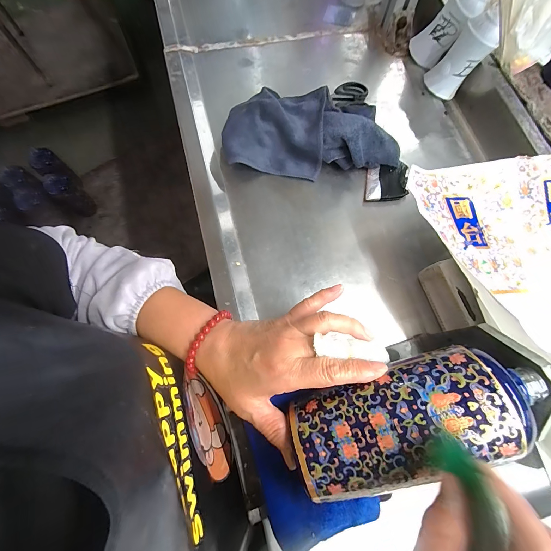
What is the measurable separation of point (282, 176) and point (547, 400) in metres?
0.359

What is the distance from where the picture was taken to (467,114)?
50.3 centimetres

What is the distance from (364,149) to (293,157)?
97 mm

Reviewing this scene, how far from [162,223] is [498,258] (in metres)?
0.961

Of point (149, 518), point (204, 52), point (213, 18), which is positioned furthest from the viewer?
point (213, 18)

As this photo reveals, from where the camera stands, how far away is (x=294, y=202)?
390 mm

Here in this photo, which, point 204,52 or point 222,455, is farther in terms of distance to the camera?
point 204,52

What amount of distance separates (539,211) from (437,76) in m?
0.271

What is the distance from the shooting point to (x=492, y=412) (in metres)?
0.184

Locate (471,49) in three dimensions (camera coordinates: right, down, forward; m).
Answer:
(0.287, -0.331, 0.413)

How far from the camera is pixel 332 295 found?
267 millimetres

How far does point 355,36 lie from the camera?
0.502m

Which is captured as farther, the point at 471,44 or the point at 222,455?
the point at 471,44

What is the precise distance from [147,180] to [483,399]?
116.0cm

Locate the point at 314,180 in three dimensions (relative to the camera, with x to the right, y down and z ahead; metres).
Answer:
(0.056, -0.137, 0.406)

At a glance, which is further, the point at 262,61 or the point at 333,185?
the point at 262,61

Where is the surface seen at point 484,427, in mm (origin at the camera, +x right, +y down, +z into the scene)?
(136, 99, 183)

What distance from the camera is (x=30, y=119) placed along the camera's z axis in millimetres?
1312

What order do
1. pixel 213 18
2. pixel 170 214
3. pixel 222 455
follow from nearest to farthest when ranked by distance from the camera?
1. pixel 222 455
2. pixel 213 18
3. pixel 170 214

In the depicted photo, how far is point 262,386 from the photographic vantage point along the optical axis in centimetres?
21.8

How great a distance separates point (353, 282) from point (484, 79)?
42.6 cm

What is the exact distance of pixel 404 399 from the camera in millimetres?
200

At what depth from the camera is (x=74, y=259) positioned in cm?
28.2
